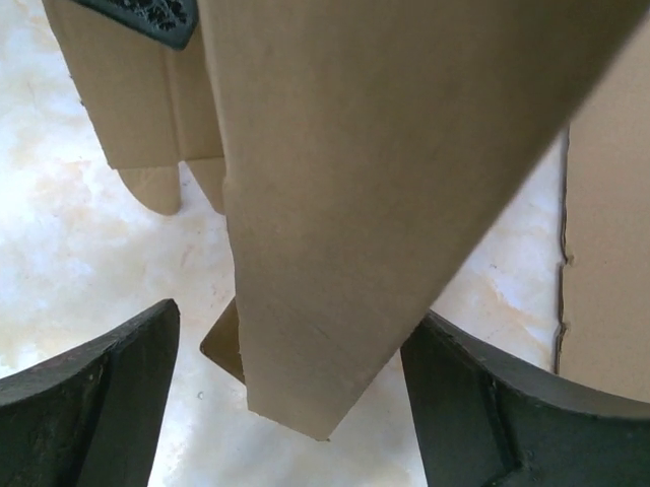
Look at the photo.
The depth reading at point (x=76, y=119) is 22.4 cm.
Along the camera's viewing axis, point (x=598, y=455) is 5.4 cm out.
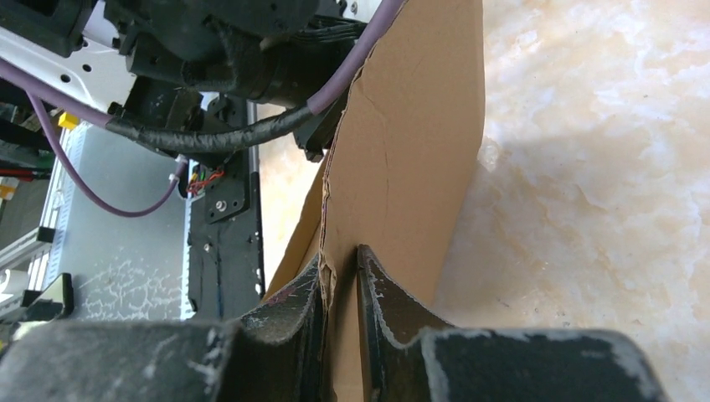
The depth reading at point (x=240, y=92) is 19.5 cm.
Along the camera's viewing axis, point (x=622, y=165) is 25.3 cm out.
